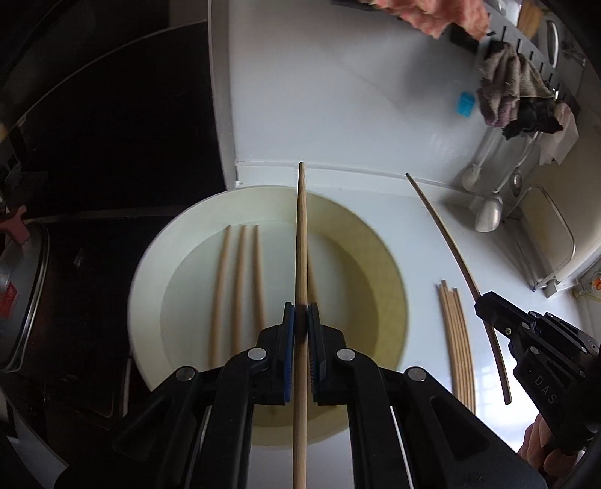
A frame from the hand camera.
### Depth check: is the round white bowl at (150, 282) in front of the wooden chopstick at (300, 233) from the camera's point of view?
No.

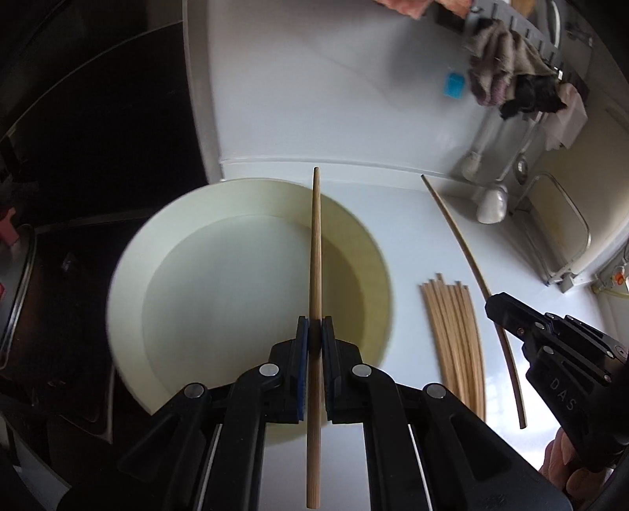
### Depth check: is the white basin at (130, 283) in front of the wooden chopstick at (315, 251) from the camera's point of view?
No.

